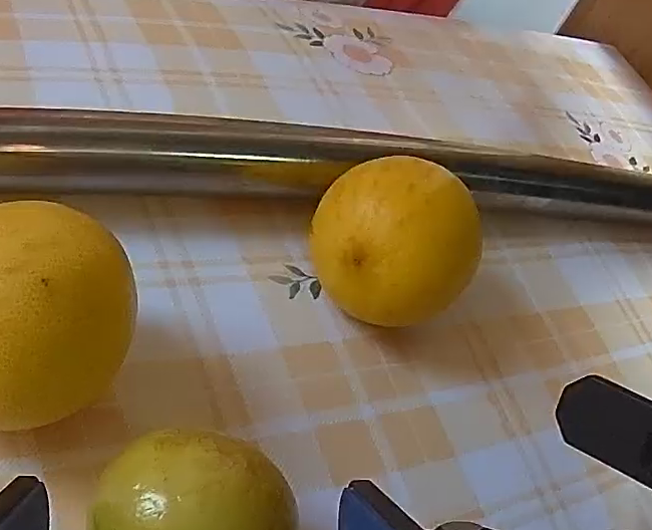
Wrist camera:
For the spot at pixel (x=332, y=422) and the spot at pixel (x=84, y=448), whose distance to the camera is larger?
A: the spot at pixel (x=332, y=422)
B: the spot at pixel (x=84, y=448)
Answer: A
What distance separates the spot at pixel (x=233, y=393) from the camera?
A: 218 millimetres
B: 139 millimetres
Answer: A
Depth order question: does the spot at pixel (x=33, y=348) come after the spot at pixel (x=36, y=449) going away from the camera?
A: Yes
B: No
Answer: B
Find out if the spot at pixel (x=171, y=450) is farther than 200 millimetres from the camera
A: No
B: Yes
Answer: A
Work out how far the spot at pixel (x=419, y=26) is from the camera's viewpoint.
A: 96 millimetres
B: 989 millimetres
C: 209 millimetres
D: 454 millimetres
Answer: D
